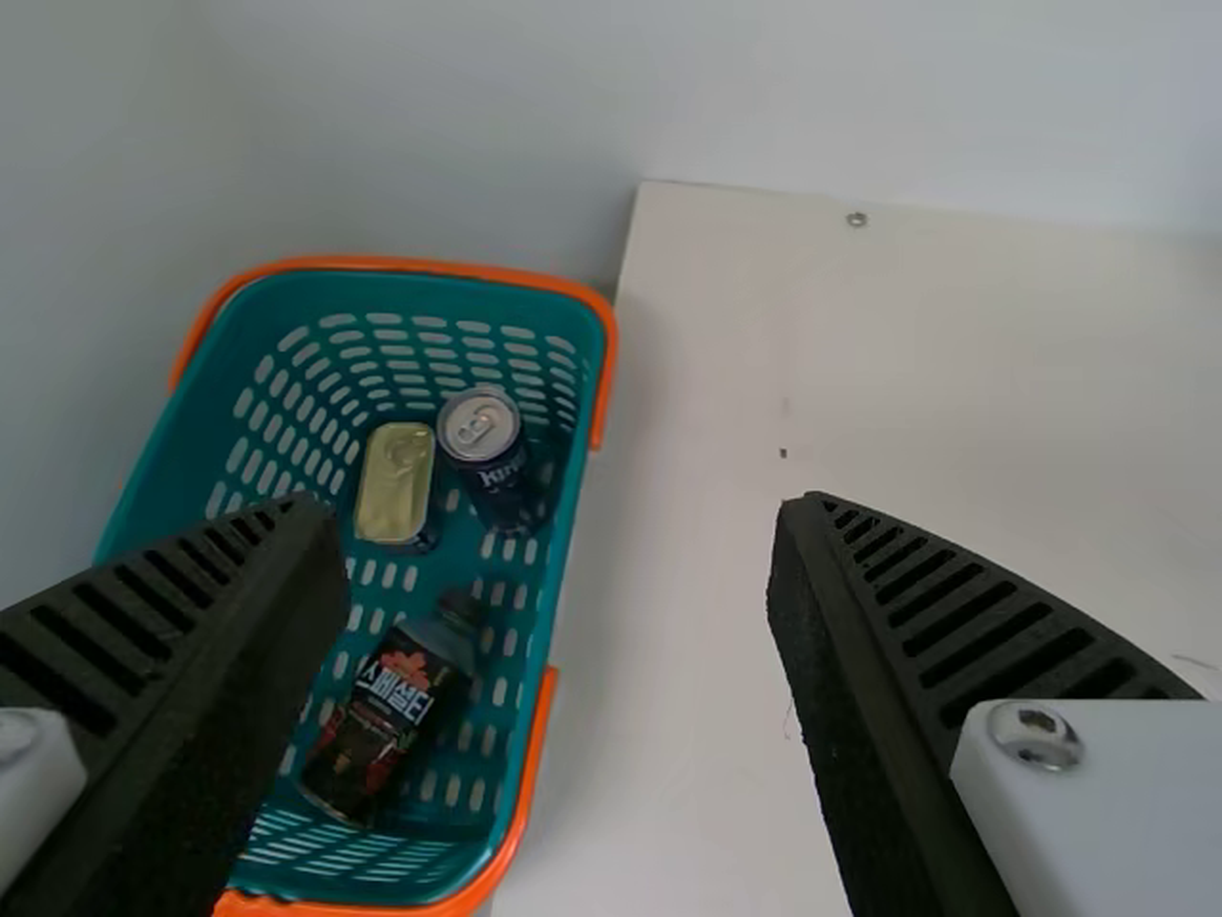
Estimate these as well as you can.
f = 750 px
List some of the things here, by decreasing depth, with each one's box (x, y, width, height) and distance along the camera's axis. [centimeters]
teal plastic basket: [97, 260, 518, 653]; 54.2 cm
dark plastic bottle: [298, 588, 185, 239]; 50.1 cm
dark blue can: [437, 386, 100, 147]; 48.5 cm

